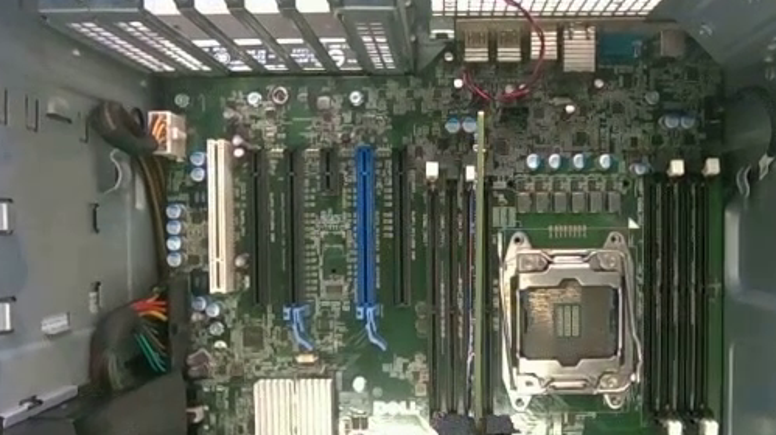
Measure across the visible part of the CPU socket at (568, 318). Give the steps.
Real size ≈ 8.3 cm
Edges: (568, 250), (570, 394)
Apparent size = √((570 − 568)² + (394 − 250)²) = 144 px
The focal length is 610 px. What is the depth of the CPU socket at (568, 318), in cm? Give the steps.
Distance from the camera = focal length × real size / apparent size = 610 × 8.3 / 144 = 35.2 cm
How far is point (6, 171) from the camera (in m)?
0.233
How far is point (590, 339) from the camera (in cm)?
35.1
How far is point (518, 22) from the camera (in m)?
0.318
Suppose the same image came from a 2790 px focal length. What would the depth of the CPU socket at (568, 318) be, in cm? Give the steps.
Distance from the camera = focal length × real size / apparent size = 2790 × 8.3 / 144 = 160.8 cm
